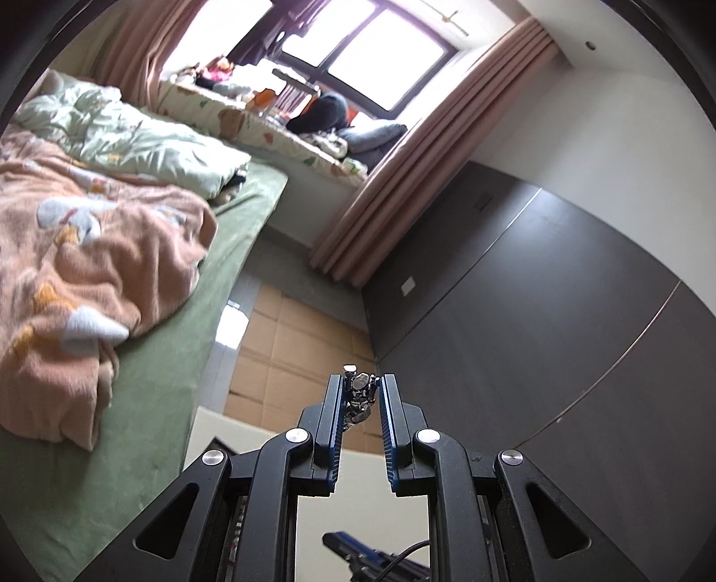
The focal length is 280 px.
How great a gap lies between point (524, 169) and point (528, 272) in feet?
2.058

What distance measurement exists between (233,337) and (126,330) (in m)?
0.760

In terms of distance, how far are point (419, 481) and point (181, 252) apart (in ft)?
1.609

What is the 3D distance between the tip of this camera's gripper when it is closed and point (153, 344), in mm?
350

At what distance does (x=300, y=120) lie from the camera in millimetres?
1440

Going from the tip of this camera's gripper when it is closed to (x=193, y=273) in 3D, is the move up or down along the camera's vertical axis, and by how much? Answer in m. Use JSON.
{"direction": "up", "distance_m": 0.100}

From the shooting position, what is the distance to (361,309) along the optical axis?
5.850 ft

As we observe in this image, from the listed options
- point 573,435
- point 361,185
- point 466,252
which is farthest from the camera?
point 361,185

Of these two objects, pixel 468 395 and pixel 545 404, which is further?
pixel 468 395

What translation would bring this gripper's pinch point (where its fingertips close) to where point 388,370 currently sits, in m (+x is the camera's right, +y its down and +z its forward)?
(0.140, 0.257, 1.199)

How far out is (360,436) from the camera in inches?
40.01

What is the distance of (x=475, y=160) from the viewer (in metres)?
1.425

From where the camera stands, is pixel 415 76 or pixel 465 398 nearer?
pixel 465 398

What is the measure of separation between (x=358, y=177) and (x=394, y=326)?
903mm

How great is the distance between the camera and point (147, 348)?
30.3cm

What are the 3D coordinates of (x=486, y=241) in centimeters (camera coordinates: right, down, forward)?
(56.6, -31.1, 111.7)

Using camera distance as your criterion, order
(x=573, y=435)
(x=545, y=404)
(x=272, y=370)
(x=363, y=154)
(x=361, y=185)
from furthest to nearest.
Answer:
(x=363, y=154) > (x=361, y=185) > (x=272, y=370) > (x=545, y=404) > (x=573, y=435)

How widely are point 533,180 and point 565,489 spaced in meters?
1.225

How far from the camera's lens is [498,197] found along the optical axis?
3.783ft

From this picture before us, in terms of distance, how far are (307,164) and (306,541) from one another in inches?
65.21

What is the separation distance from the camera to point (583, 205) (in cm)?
72.3

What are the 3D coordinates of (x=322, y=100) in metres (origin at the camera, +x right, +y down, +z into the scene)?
(-0.254, -1.422, 1.443)

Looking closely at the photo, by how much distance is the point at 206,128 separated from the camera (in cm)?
114.5

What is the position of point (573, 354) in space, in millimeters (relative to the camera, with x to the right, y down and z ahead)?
(617, 125, 618)

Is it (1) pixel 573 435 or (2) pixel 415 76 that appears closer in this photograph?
(1) pixel 573 435

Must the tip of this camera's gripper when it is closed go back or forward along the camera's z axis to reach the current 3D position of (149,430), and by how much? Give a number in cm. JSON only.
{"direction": "forward", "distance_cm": 10.4}

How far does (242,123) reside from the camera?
1.200m
